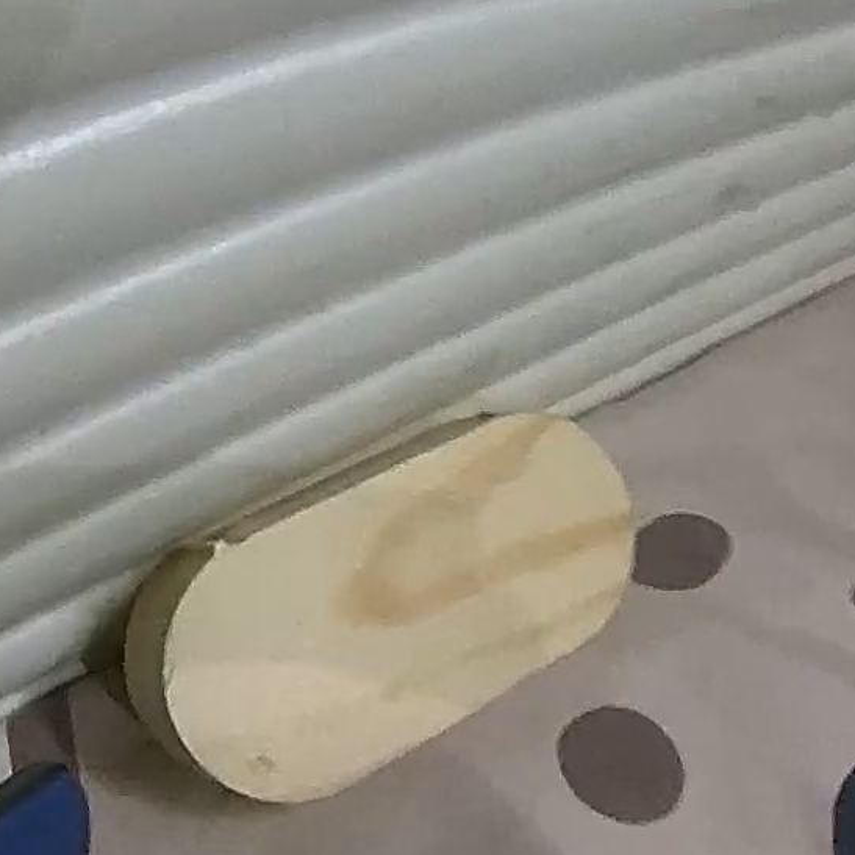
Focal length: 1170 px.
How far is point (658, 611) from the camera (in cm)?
23.1
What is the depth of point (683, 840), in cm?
20.4
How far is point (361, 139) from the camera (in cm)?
13.5
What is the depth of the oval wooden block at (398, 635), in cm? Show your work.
Physical size ≈ 4.5 cm
Opposite edges: (324, 487), (445, 729)
Size in pixels = √((445 − 324)² + (729 − 487)²) = 271 px
Depth = focal length × physical size / size in pixels = 1170 × 4.5 / 271 = 19.4 cm
